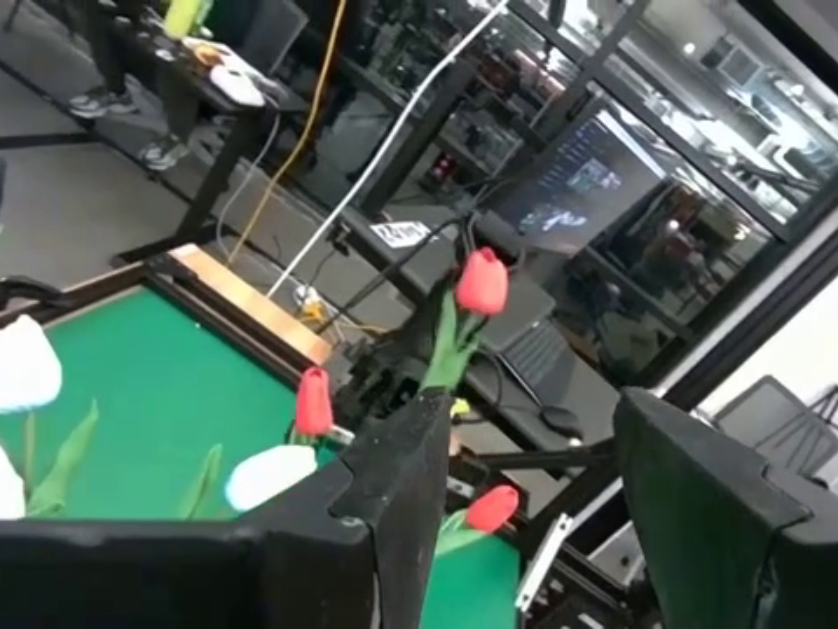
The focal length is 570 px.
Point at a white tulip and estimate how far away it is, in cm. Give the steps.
Pixel: (13, 359)
Edge pixels: (0, 331), (28, 410)
Size in pixels = √((28 - 0)² + (410 - 331)²) = 84 px
Physical size ≈ 4.4 cm
Depth = focal length × physical size / size in pixels = 570 × 4.4 / 84 = 29.9 cm
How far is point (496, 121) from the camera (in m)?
3.377
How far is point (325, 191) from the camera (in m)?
3.538
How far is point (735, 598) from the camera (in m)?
0.066
